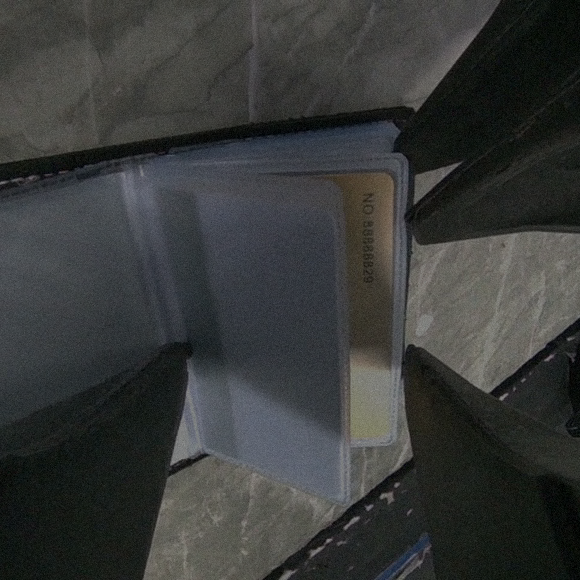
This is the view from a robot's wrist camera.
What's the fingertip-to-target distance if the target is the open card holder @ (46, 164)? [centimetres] 7.9
